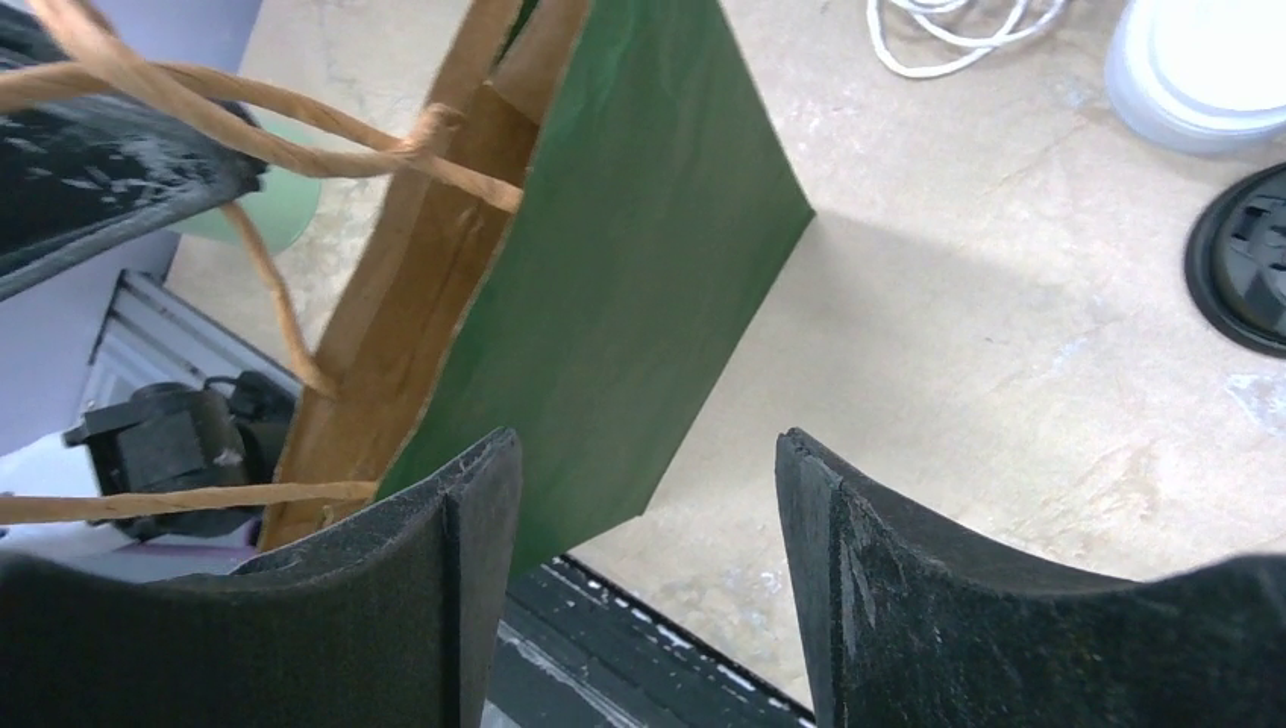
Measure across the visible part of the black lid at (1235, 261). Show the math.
True size ≈ 7.0 cm
Edge pixels: (1235, 185), (1235, 340)
Size in the image = 340 − 185 = 155 px
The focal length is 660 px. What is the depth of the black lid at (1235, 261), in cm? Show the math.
Distance from the camera = focal length × true size ÷ size in the image = 660 × 7.0 ÷ 155 = 29.8 cm
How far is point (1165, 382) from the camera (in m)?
0.312
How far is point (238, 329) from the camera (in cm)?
55.2
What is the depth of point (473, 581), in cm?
10.9
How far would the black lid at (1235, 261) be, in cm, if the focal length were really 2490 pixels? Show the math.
Distance from the camera = focal length × true size ÷ size in the image = 2490 × 7.0 ÷ 155 = 112.5 cm
